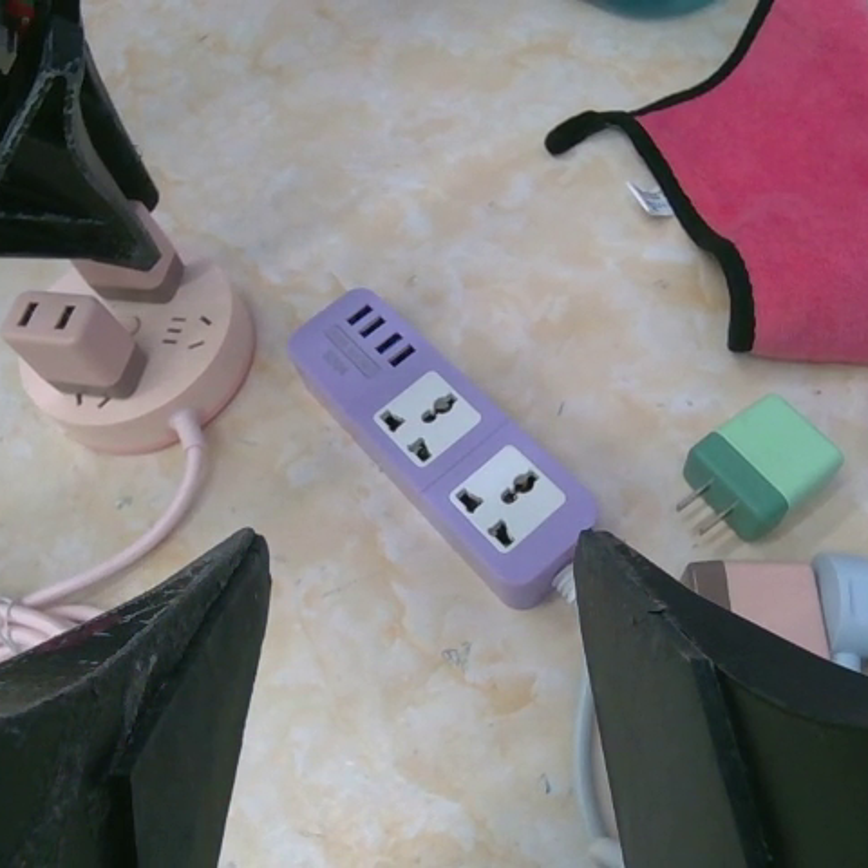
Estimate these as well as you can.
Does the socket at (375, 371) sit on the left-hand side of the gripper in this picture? Yes.
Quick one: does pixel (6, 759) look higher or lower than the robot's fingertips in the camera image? Lower.
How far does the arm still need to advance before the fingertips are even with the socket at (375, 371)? 16.1 centimetres.
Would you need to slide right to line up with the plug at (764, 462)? Yes.
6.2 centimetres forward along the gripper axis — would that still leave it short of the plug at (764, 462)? Yes.
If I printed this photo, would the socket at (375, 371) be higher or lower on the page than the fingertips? Higher.
